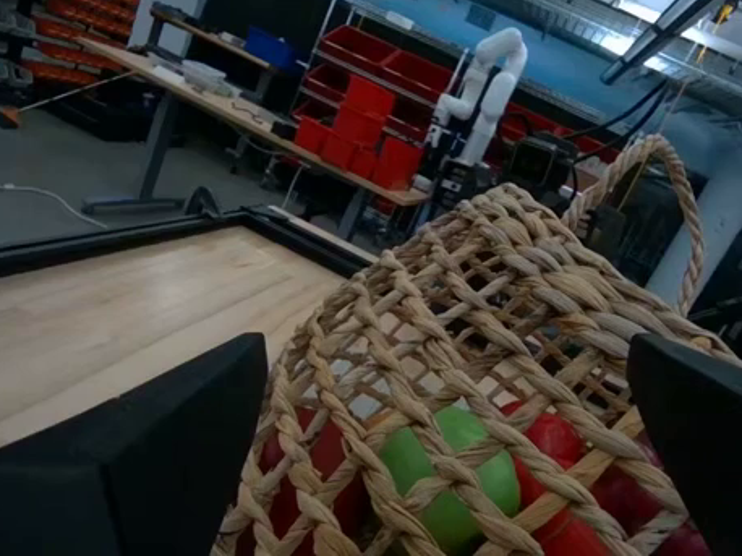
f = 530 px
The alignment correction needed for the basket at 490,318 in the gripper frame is 1.9 centimetres to the right and 2.6 centimetres down.
